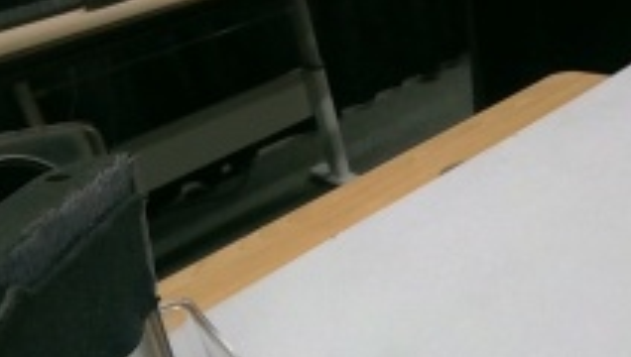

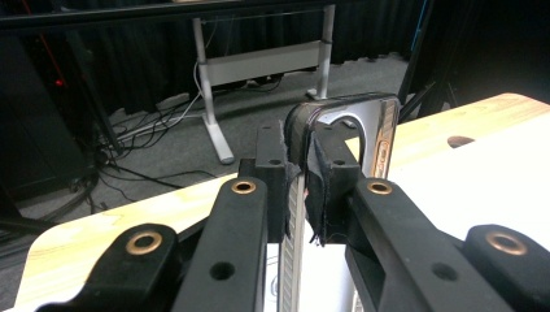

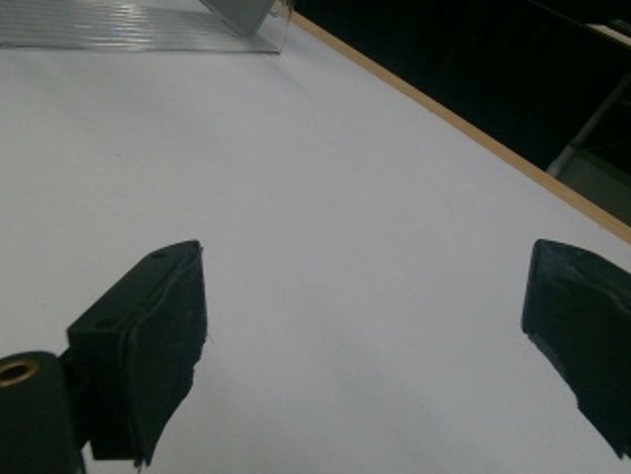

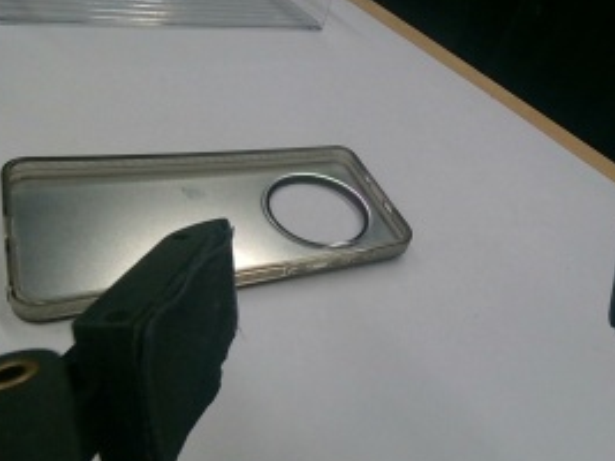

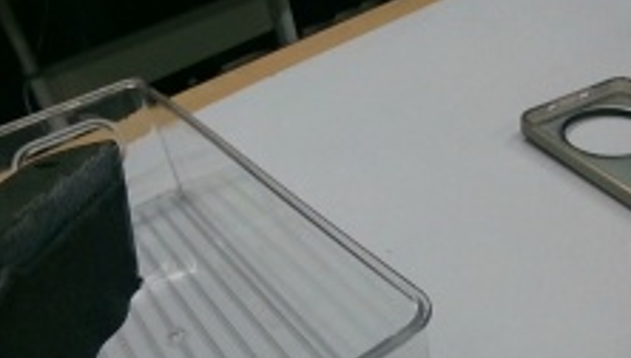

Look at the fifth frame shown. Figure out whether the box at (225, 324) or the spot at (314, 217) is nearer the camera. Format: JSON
{"answer": "spot at (314, 217)"}
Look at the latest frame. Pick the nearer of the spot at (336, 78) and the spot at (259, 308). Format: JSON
{"answer": "spot at (259, 308)"}
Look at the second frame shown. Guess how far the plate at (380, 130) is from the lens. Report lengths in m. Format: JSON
{"answer_m": 0.13}
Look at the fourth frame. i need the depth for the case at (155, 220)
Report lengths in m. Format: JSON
{"answer_m": 0.23}
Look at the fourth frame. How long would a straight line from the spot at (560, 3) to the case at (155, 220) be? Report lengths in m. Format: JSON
{"answer_m": 1.61}
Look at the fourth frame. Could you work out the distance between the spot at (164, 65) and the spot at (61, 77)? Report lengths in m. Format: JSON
{"answer_m": 0.06}
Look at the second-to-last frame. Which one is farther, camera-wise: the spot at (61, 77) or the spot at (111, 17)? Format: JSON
{"answer": "spot at (111, 17)"}
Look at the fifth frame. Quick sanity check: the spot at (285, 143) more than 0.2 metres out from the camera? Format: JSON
{"answer": true}
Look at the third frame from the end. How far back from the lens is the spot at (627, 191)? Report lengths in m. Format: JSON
{"answer_m": 1.45}
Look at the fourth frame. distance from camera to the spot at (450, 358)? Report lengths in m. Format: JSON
{"answer_m": 0.21}
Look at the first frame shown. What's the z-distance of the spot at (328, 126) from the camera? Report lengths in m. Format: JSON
{"answer_m": 1.94}
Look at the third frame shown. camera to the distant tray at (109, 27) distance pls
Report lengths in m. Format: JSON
{"answer_m": 0.36}
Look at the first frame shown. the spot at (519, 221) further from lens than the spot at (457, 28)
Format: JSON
{"answer": false}
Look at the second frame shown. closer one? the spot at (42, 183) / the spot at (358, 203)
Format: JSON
{"answer": "spot at (358, 203)"}
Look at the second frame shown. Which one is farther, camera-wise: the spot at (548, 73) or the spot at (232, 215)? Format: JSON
{"answer": "spot at (548, 73)"}
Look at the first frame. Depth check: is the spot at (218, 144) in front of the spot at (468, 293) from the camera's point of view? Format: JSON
{"answer": false}
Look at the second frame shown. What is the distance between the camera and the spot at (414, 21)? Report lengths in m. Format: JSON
{"answer_m": 2.34}
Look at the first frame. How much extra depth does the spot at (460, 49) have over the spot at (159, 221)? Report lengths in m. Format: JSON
{"answer_m": 0.65}
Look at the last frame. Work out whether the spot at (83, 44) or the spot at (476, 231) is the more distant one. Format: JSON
{"answer": "spot at (83, 44)"}
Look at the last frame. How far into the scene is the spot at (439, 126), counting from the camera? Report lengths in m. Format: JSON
{"answer_m": 0.39}
